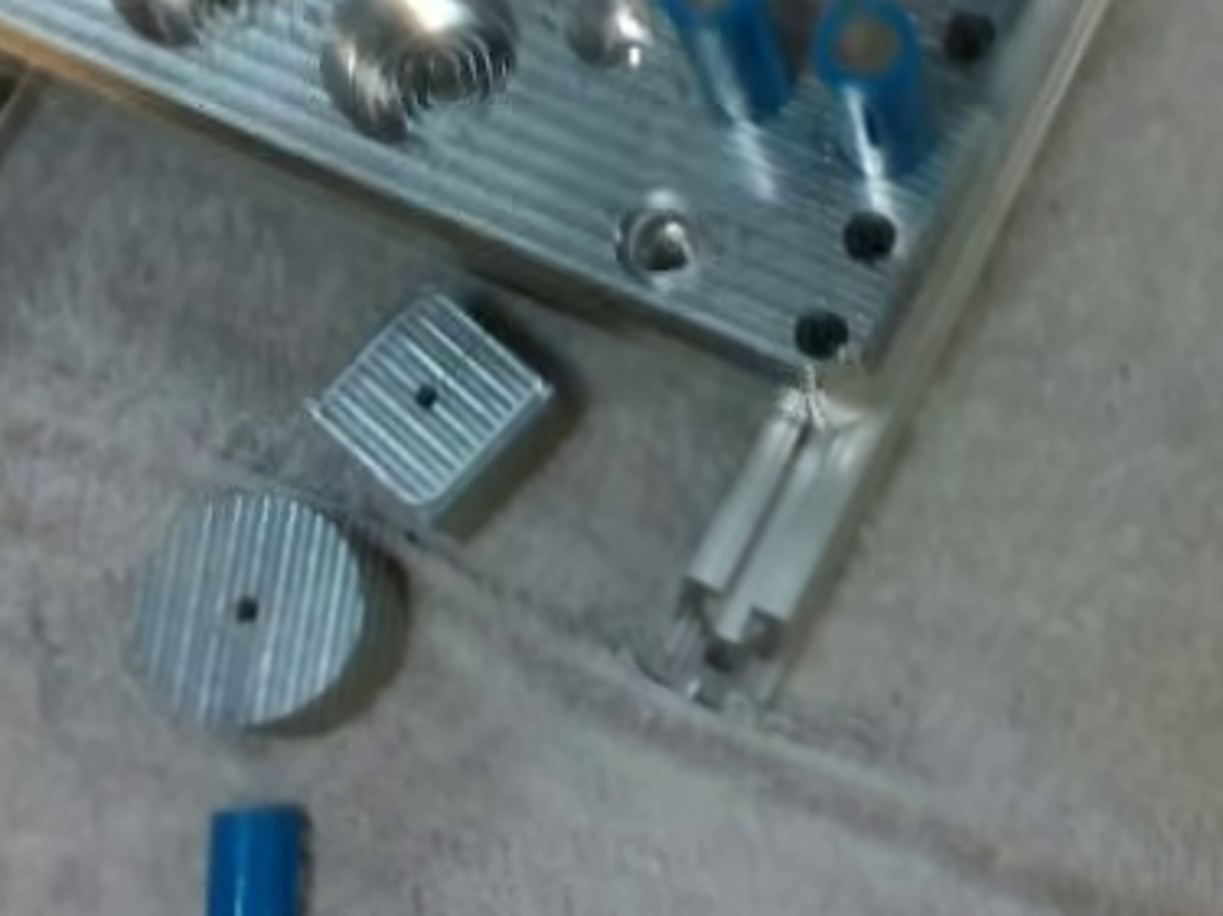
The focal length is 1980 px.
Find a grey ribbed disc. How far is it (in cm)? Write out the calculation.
Location: (272, 617)
Edges: (138, 612), (402, 612)
Size in pixels = 402 - 138 = 264 px
True size: about 5.3 cm
Distance = focal length * true size / size in pixels = 1980 * 5.3 / 264 = 39.8 cm
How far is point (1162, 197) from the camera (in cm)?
43.6
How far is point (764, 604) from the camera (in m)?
0.405
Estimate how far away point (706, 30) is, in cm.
35.2
